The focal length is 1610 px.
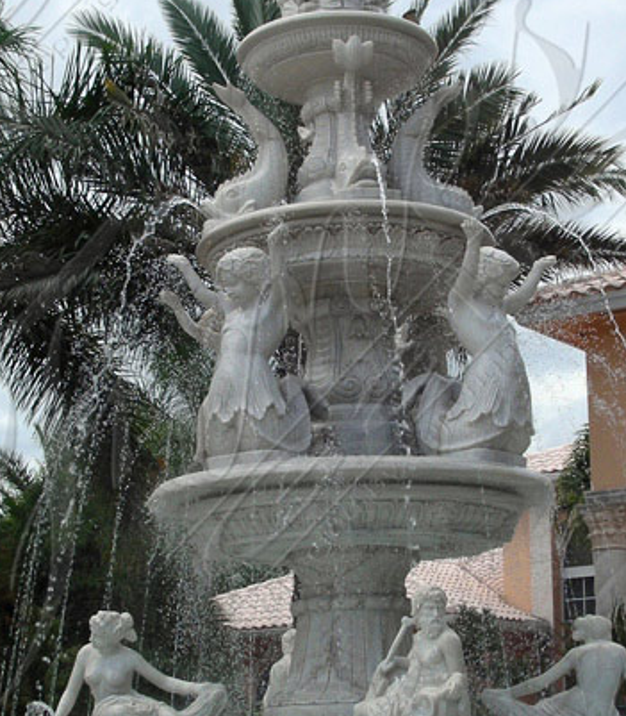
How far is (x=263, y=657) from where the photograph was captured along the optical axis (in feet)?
71.6

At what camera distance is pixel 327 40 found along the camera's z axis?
10016 millimetres

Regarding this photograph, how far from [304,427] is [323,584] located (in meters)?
0.91

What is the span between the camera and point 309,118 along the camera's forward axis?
1039cm

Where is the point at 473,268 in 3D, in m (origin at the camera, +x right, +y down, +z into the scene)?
(0.90, -0.50, 8.96)

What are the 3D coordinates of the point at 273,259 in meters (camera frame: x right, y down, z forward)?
(-0.22, -0.56, 9.17)

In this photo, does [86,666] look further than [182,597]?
No

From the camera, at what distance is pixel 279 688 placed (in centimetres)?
908

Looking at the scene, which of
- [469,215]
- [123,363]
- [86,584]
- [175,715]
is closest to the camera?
[175,715]

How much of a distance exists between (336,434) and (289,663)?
52.7 inches

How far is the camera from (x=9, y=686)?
17644 millimetres

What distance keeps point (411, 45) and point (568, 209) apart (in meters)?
7.73

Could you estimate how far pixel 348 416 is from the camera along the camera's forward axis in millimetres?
9463

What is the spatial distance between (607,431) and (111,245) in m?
5.58

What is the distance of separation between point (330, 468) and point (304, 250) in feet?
5.19

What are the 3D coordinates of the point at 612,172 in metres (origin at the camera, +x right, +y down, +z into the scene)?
(3.24, -2.01, 17.36)

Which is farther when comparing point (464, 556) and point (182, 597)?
point (182, 597)

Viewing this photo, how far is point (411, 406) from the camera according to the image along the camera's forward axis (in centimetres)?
946

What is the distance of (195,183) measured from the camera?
52.9 feet

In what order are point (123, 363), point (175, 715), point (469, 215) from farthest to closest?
point (123, 363), point (469, 215), point (175, 715)

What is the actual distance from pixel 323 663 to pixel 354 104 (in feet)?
11.5

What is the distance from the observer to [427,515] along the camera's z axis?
336 inches
